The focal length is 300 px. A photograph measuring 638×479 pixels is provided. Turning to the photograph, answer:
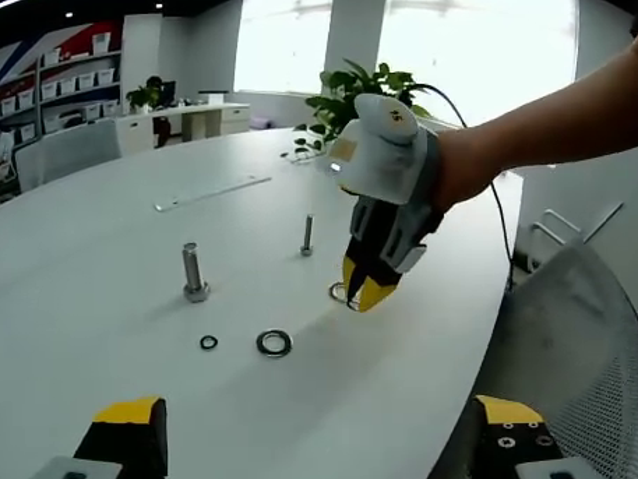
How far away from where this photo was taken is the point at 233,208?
540 mm

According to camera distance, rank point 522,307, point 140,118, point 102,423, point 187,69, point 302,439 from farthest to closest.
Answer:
point 187,69 → point 140,118 → point 522,307 → point 302,439 → point 102,423

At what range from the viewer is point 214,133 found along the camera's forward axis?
10.319 feet

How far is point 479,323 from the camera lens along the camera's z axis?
0.333 m

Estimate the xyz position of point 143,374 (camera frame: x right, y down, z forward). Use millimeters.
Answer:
(-161, 119, 214)

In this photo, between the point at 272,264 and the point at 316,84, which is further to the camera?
the point at 316,84

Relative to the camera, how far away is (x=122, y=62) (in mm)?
3333

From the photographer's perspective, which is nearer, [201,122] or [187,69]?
[201,122]

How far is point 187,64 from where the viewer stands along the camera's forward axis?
4.382 m

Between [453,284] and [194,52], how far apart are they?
5654mm

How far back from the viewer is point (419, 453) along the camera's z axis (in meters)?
0.182

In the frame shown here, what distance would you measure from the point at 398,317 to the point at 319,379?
0.130 m

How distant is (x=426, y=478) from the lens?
0.530 ft

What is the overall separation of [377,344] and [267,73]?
411.5 centimetres

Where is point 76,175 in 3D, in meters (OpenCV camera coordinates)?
(-0.808, -0.248, 0.731)

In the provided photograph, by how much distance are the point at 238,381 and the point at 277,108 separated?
387.0cm

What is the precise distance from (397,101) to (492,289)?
35.6 cm

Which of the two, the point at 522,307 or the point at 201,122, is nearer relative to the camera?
the point at 522,307

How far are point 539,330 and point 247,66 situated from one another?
4.508 meters

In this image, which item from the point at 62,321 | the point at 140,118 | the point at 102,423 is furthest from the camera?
the point at 140,118

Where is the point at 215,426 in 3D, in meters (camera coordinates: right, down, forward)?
(-0.081, 0.144, 0.187)

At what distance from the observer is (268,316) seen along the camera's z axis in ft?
1.005

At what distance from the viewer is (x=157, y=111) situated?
8.629ft
